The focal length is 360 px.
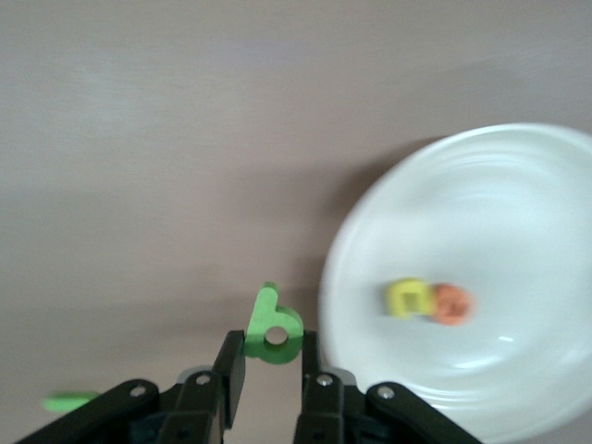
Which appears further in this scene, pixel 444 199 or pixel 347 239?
pixel 444 199

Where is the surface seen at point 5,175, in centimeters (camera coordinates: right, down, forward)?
(-16.8, -2.8, 20.4)

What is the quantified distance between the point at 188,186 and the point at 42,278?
108 millimetres

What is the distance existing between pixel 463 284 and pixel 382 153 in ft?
0.32

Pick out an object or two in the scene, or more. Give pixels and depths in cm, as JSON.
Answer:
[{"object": "beige plate", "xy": [518, 213], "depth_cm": 21.6}]

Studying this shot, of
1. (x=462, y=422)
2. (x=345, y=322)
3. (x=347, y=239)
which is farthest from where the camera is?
(x=462, y=422)

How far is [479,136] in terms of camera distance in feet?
0.61

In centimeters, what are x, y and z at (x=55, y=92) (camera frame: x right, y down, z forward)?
(-13.4, -7.2, 19.6)

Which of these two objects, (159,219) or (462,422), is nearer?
(159,219)

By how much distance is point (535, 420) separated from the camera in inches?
9.03

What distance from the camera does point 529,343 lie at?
23.6 cm

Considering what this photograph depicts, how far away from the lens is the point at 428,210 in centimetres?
21.3

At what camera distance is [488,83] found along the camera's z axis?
0.20 metres

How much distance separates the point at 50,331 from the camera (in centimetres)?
22.5

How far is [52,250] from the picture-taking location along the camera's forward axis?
0.21 metres

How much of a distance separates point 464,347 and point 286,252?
0.442 feet

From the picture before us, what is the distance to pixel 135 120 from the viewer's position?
0.657ft

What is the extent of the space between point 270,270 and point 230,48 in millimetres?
129
